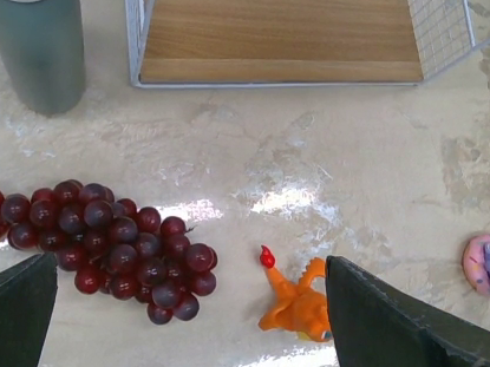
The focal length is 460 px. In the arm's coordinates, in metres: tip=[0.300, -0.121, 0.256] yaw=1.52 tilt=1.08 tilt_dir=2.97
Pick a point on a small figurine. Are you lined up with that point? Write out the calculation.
Small figurine: pixel (299, 309)
Going straight down, the gripper lands at: (141, 280)
Gap right in the picture: about 0.128 m
Gap up in the picture: about -0.022 m
Picture right, in the arm's axes = (cos(yaw), sin(yaw)) = (cos(1.52), sin(1.52)) = (0.051, 0.999)
Picture up, in the arm's axes = (-sin(yaw), cos(yaw)) = (-0.999, 0.051)
Move = gap right * picture right + gap up * picture up = 0.128 * (0.051, 0.999) + (-0.022) * (-0.999, 0.051) = (0.029, 0.127) m
Goal = tip + move = (0.300, -0.121) + (0.029, 0.127) = (0.329, 0.006) m
Length of the move = sqrt(0.029^2 + 0.127^2) = 0.130 m
Lined up (within 0.02 m)? 0.130 >= 0.02, so no
